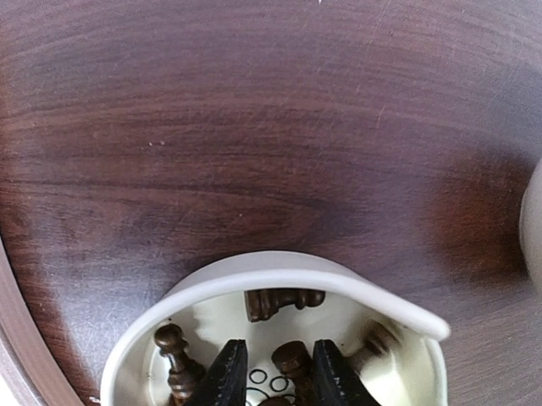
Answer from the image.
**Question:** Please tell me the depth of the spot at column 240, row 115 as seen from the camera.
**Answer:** 11.2 cm.

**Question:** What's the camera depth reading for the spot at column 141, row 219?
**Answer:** 10.8 cm.

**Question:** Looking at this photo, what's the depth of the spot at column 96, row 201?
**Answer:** 10.6 cm.

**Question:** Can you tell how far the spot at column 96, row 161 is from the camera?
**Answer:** 10.7 cm.

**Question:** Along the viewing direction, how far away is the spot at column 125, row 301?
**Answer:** 10.7 cm.

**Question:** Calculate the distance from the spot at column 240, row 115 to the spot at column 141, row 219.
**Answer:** 5.8 cm.

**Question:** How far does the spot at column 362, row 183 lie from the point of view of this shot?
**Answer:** 11.6 cm.

